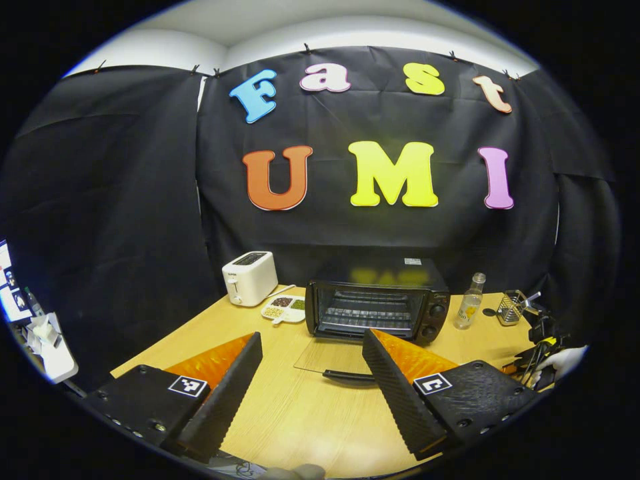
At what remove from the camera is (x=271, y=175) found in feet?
2.794

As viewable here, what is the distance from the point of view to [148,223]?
2.129ft

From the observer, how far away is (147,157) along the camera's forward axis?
23.34 inches

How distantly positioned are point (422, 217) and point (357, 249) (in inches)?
11.66

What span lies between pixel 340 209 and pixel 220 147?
2.118ft

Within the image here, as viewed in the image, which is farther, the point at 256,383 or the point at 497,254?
the point at 497,254

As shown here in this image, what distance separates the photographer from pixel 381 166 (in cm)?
76.6

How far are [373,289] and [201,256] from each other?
0.810 metres

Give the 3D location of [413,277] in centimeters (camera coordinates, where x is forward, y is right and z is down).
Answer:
(47.3, 22.5, 10.0)

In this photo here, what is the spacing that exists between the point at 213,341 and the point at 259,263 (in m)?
0.336

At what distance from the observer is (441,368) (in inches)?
3.06

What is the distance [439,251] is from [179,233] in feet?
3.589

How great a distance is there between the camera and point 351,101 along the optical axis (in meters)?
0.716

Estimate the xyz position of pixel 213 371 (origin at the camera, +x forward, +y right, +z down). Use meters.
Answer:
(0.080, -0.055, 0.077)

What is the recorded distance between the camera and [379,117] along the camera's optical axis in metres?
0.714

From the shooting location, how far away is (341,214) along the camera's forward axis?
0.834 meters

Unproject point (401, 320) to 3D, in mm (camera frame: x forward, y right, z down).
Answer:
(502, 217, 241)

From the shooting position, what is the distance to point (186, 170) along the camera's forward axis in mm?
770

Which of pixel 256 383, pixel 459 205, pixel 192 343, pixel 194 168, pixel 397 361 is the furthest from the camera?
pixel 194 168

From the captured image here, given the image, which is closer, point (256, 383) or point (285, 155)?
point (256, 383)

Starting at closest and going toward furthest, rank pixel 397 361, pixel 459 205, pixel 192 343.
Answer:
pixel 397 361 < pixel 192 343 < pixel 459 205

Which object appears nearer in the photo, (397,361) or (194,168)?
(397,361)

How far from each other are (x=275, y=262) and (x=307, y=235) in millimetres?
200
